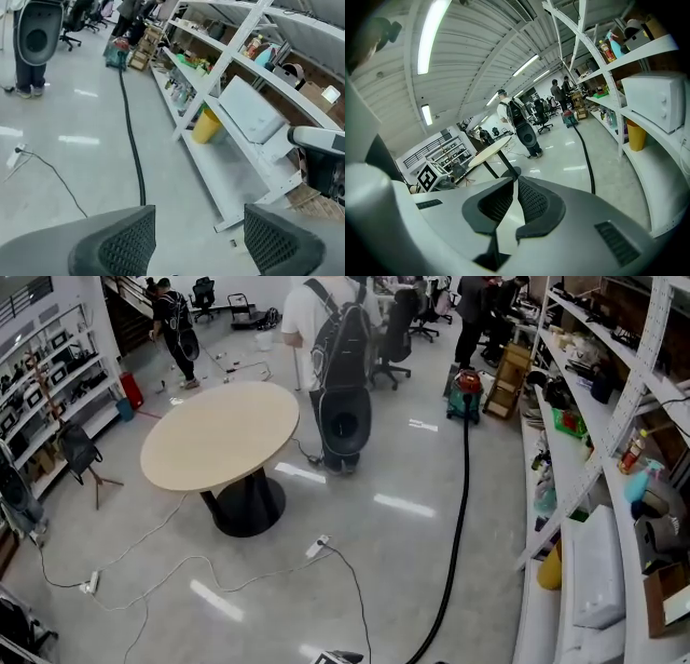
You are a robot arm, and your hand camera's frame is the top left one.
**Question:** what is distance of the hose at 132,143 to the camera
[meters]
**Answer:** 1.31m

**Question:** Is the point at 207,154 further away from the camera than the point at 330,92? Answer yes or no.
**Answer:** Yes

**Question:** For this image, determine the depth of the point at 258,146. [meters]
**Answer:** 0.90m

**Question:** How far is the point at 276,129 from where the picture was taken in meters?
**Answer:** 0.82m

**Question:** So how far away from us is the point at 133,137 in this picture in meters?
**Answer:** 1.38m

**Question:** how far is the point at 330,92 from the hose at 132,143 in real life
[meters]
**Answer:** 1.50m

**Question:** Please report the distance between the lens and the point at 142,113. [meters]
**Answer:** 1.73m

**Question:** What's the 3D distance the point at 142,113 to the point at 88,16 in meters?
**Answer:** 3.72m

